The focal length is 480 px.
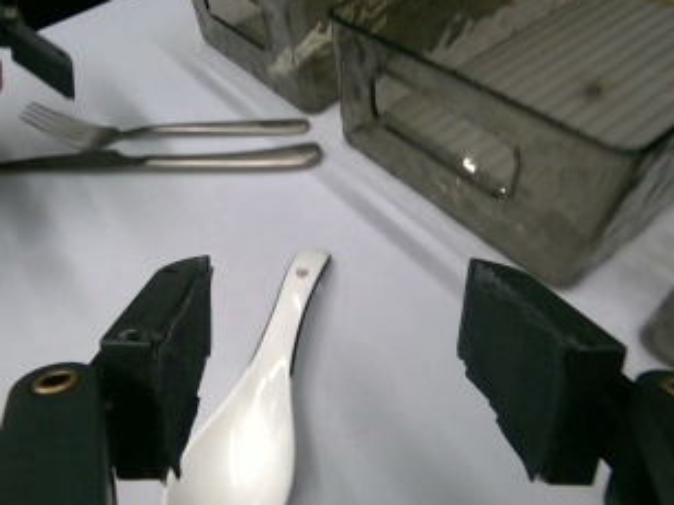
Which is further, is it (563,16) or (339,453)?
(563,16)

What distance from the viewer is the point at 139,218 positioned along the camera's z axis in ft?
0.864

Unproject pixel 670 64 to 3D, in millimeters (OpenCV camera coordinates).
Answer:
(194, -110, 299)

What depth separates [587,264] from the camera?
201 mm

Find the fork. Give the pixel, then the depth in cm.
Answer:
(154, 130), 30.9 cm

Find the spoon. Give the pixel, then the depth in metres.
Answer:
(264, 396), 0.190 metres

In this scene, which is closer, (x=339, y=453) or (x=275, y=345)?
(x=339, y=453)

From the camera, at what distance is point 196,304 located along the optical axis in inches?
3.28

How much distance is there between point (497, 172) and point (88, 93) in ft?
0.993

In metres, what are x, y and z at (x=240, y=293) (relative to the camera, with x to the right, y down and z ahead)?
(-0.046, 0.019, 0.225)

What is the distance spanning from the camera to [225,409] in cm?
18.6

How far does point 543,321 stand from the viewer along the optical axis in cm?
7.7

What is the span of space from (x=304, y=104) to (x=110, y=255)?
0.150m

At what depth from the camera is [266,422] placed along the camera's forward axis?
7.22 inches

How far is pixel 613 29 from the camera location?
32.8cm

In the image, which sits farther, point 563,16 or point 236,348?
point 563,16

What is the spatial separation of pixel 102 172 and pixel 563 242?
26.2 cm

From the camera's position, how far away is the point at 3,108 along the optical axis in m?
0.353

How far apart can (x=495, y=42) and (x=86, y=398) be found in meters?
0.344
